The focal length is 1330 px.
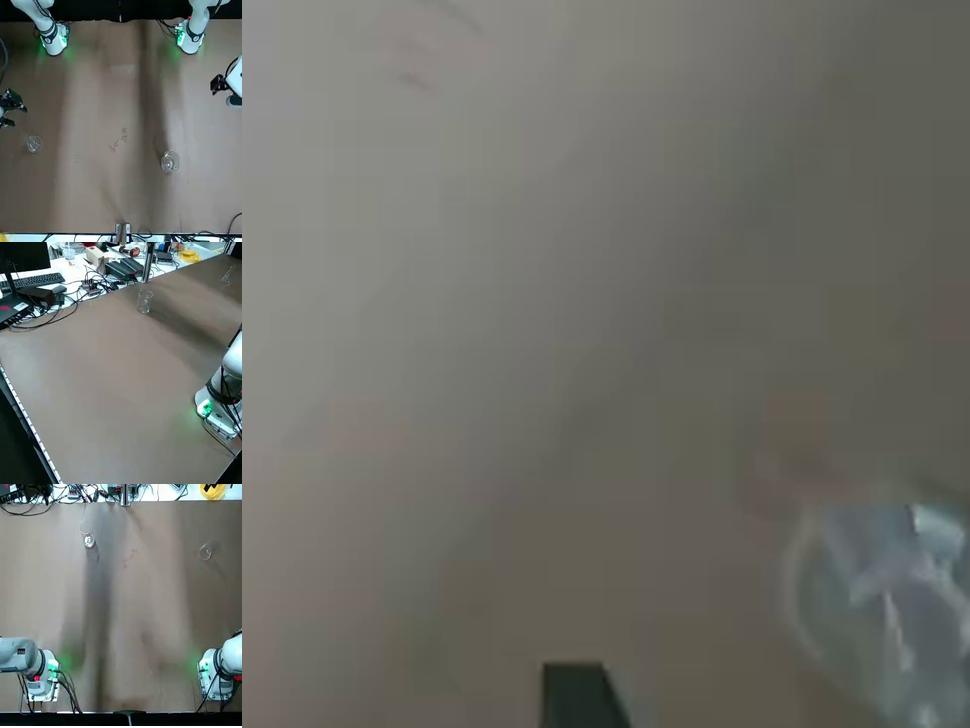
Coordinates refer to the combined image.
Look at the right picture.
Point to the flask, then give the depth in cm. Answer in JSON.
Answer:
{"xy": [902, 612], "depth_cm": 57.5}

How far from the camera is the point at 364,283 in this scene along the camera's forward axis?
57.0 centimetres

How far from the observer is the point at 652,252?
559mm

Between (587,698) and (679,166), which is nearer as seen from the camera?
(587,698)

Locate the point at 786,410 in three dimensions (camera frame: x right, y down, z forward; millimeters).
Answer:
(70, 17, 565)

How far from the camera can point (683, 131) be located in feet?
1.81

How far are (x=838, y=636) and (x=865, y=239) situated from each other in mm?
161

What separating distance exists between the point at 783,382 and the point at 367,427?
0.17m

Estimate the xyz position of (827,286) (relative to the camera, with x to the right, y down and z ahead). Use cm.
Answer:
(8.5, -3.2, 55.6)

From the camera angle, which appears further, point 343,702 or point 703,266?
point 343,702

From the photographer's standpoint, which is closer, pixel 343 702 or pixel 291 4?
pixel 291 4

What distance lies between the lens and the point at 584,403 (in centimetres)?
57.1

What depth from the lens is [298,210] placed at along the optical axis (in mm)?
566

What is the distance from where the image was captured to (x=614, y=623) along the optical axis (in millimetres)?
584

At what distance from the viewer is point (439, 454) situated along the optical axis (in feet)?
1.90

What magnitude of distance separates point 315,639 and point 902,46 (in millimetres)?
352

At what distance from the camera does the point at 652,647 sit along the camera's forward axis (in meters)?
0.58

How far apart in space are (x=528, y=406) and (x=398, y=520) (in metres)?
0.08
